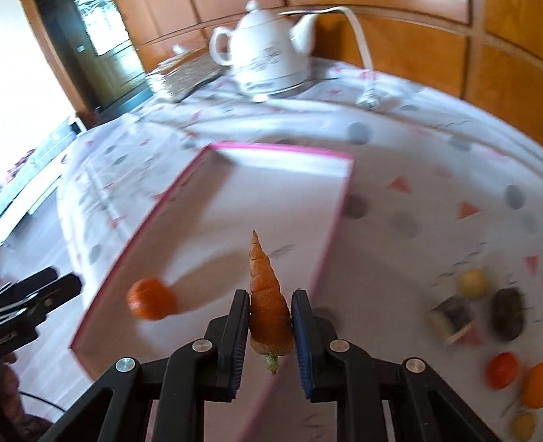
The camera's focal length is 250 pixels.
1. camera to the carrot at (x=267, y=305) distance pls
Depth: 112 millimetres.
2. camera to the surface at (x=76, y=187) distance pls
Depth: 426 millimetres.
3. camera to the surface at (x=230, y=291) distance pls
Depth: 205 millimetres.
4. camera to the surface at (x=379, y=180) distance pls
Depth: 253 millimetres.
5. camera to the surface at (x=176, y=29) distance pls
Depth: 707 millimetres.
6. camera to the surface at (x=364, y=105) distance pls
Depth: 327 millimetres.
